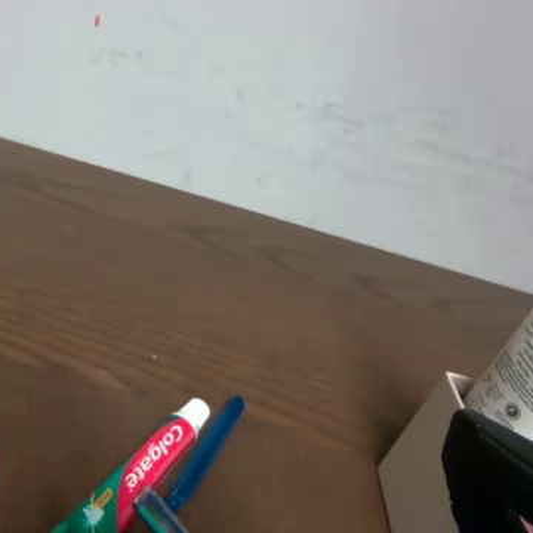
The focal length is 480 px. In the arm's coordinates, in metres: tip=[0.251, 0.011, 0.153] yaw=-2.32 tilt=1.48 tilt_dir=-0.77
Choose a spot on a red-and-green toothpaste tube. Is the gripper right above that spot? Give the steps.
Red-and-green toothpaste tube: pixel (160, 449)
Going straight down, the gripper lands: below the picture
Gap right in the picture ~ 0.017 m
Gap up in the picture ~ 0.113 m
Picture right, in the arm's axes = (cos(yaw), sin(yaw)) = (cos(-2.32), sin(-2.32)) = (-0.681, -0.732)
Picture up, in the arm's axes = (-sin(yaw), cos(yaw)) = (0.732, -0.681)
Move = gap right * picture right + gap up * picture up = 0.017 * (-0.681, -0.732) + 0.113 * (0.732, -0.681) = (0.071, -0.089) m
New position = tip + move = (0.251, 0.011) + (0.071, -0.089) = (0.322, -0.078) m
Length of the move = sqrt(0.071**2 + (-0.089)**2) = 0.114 m
Lined up (within 0.02 m)? 0.114 >= 0.02, so no
